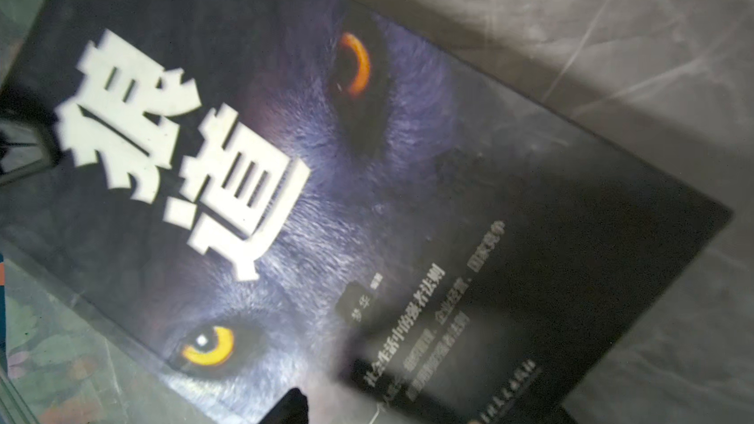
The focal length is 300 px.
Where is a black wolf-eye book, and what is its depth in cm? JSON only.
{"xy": [309, 213], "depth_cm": 9.8}
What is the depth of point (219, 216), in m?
0.106
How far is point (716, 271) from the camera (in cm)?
7.4
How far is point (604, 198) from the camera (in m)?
0.073
